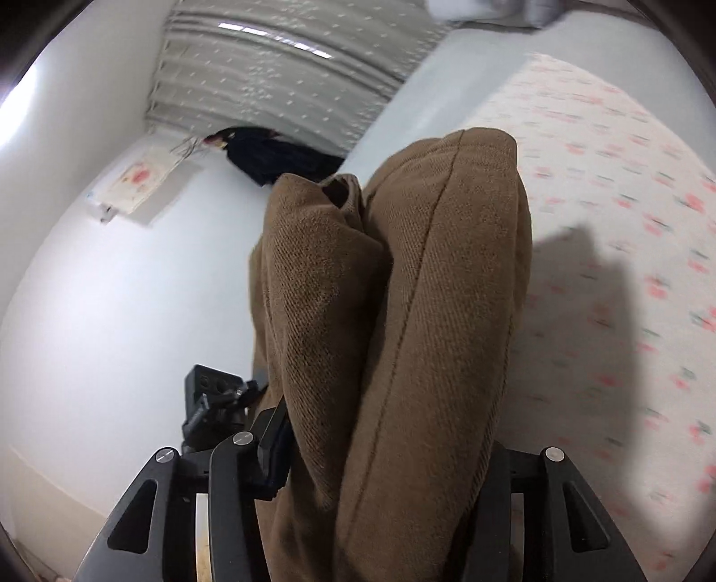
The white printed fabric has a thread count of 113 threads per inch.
Estimate the distance from the camera to the spot at pixel (323, 277). Reply in plain English. From the lens, the spot at pixel (323, 277) is about 9 centimeters away.
For the dark garment at (273, 157) and the spot at pixel (444, 288), how much farther from the camera is the first? Reply in plain English. The depth of the dark garment at (273, 157) exceeds that of the spot at pixel (444, 288) by 185 centimeters.
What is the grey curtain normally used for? Blocking light and giving privacy
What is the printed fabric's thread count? Its thread count is 113 threads per inch.
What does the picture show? A black gripper holds up a folded brown cloth garment in a room with white walls, a grey curtain and a white printed sheet.
How far away from the viewer does the spot at (143, 184) sit? Reply in plain English. The range from the camera to the spot at (143, 184) is 152 centimeters.
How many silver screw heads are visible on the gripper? There are three silver screw heads visible.
